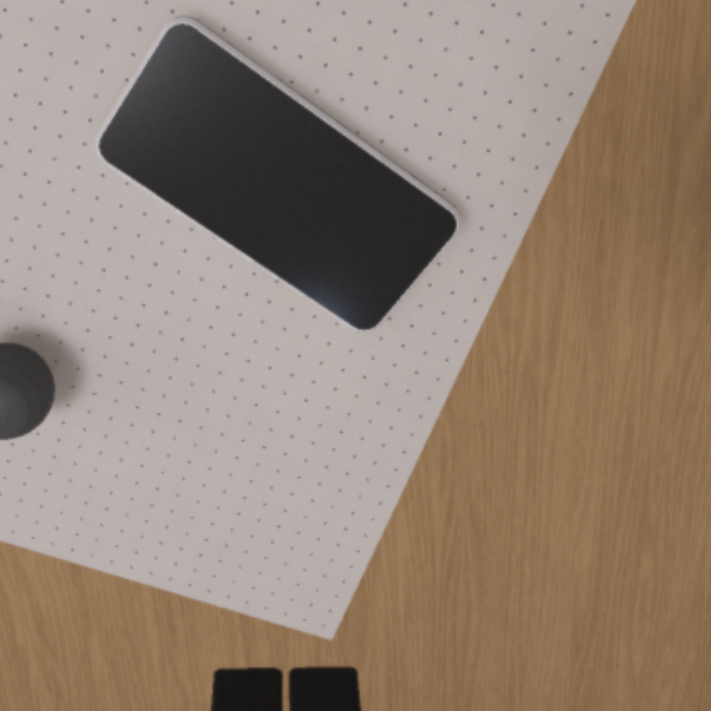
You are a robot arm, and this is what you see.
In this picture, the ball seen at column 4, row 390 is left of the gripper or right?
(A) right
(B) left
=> B
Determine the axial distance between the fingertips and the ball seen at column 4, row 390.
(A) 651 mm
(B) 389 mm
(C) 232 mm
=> C
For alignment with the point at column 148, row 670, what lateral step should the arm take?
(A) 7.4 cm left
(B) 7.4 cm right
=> A
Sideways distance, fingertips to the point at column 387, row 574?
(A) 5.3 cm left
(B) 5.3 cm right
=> B
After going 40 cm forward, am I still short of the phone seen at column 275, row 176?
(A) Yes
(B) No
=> B
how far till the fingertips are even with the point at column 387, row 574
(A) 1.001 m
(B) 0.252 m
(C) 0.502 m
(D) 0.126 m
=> B
